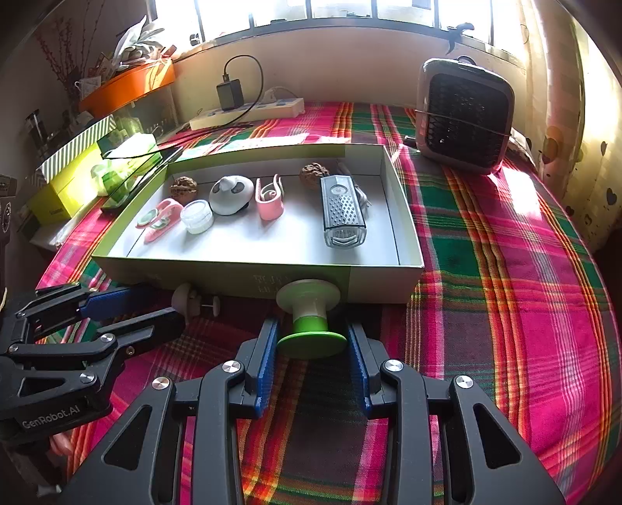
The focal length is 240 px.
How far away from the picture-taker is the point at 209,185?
24.5 centimetres

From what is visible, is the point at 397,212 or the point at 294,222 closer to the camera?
the point at 397,212

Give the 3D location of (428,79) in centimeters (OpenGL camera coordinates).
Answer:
(12.9, 19.6, -17.8)

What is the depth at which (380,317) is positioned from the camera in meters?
0.13

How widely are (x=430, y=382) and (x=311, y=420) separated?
0.204 ft

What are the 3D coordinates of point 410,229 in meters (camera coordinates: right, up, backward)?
(0.058, 0.018, -0.129)

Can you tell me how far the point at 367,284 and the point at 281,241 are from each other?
0.08 m

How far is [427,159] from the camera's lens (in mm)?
251

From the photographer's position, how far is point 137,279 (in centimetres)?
15.3

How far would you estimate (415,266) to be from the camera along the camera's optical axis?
0.357 ft

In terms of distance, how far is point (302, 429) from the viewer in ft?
0.32

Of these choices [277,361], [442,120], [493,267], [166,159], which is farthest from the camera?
[166,159]

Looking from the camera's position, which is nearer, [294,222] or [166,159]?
[294,222]

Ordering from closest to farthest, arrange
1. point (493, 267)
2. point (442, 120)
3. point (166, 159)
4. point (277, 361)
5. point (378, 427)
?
point (378, 427) < point (277, 361) < point (493, 267) < point (442, 120) < point (166, 159)

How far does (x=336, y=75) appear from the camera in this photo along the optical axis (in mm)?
415

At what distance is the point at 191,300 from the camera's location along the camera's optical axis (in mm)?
132

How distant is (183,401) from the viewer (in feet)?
0.20

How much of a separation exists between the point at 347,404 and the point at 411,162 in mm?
260

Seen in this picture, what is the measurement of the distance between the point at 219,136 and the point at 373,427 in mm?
454

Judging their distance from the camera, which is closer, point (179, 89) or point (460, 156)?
point (460, 156)

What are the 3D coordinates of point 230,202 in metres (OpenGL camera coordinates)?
(-0.068, 0.051, -0.195)

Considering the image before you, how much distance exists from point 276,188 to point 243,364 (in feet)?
0.49

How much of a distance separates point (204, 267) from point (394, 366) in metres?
0.11
